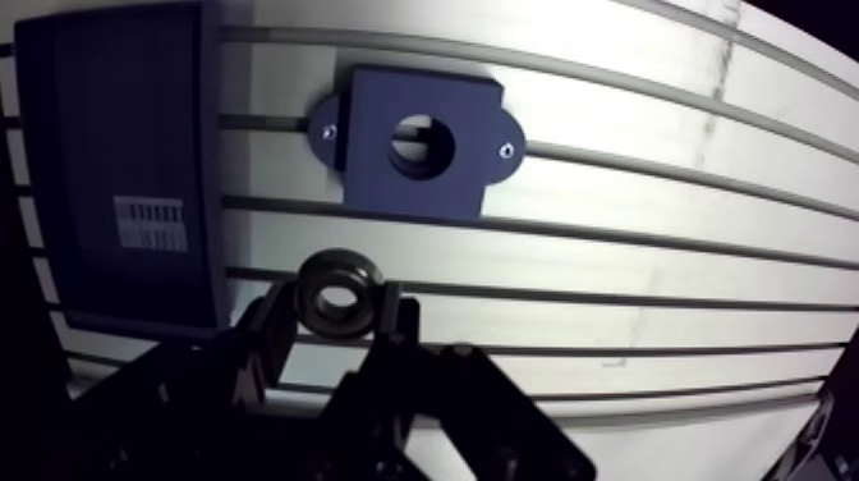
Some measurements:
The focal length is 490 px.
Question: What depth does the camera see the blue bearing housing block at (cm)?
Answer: approx. 24.5cm

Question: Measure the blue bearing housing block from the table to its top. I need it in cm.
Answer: approx. 2.3cm

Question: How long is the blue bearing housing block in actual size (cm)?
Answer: approx. 11.7cm

